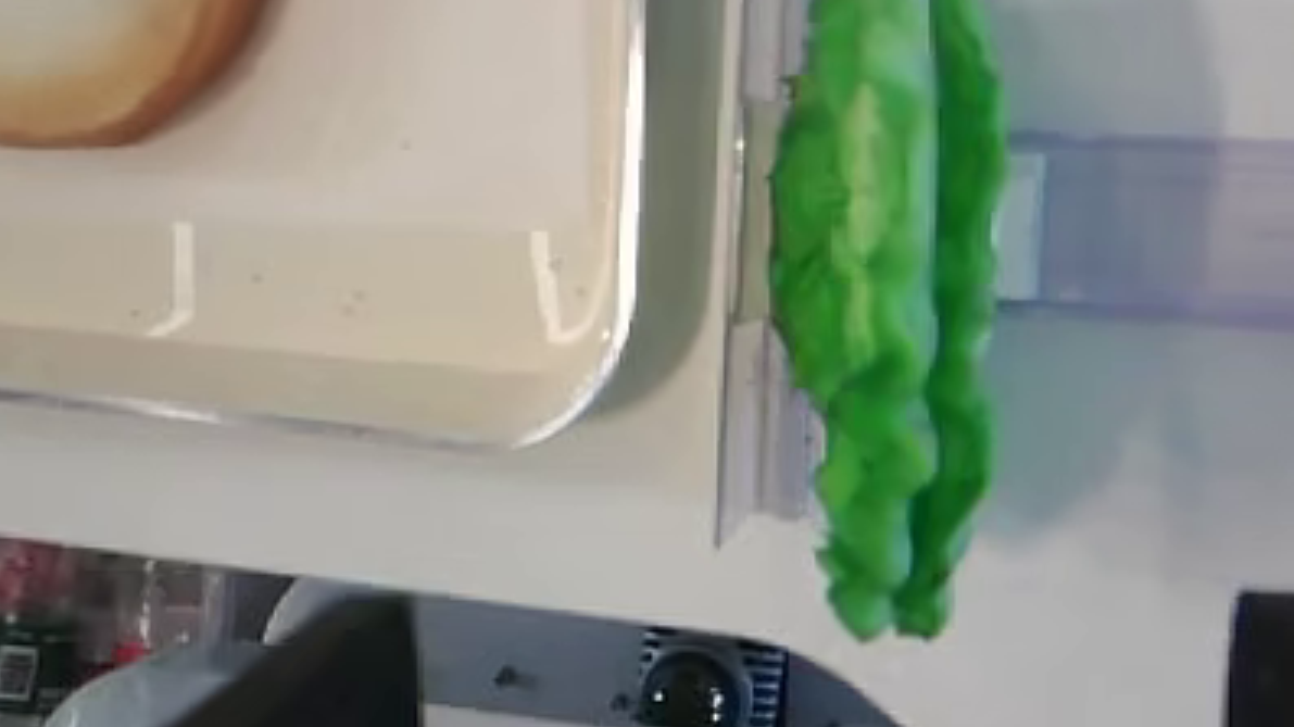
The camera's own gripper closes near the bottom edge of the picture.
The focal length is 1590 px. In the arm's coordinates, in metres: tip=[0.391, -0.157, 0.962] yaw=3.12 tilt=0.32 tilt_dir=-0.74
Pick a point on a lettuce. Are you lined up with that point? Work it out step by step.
Lettuce: at (888, 213)
Going straight down, the gripper lands at: (973, 461)
Error right in the picture ~ -0.007 m
Error up in the picture ~ 0.033 m
Picture right, in the arm's axes = (cos(yaw), sin(yaw)) = (cos(3.12), sin(3.12)) = (-1.000, 0.022)
Picture up, in the arm's axes = (-sin(yaw), cos(yaw)) = (-0.022, -1.000)
Move = error right * picture right + error up * picture up = -0.007 * (-1.000, 0.022) + 0.033 * (-0.022, -1.000) = (0.006, -0.033) m
New position = tip + move = (0.391, -0.157) + (0.006, -0.033) = (0.397, -0.190) m
Length of the move = sqrt(0.006**2 + (-0.033)**2) = 0.034 m
Lined up (within 0.02 m)? 0.034 >= 0.02, so no
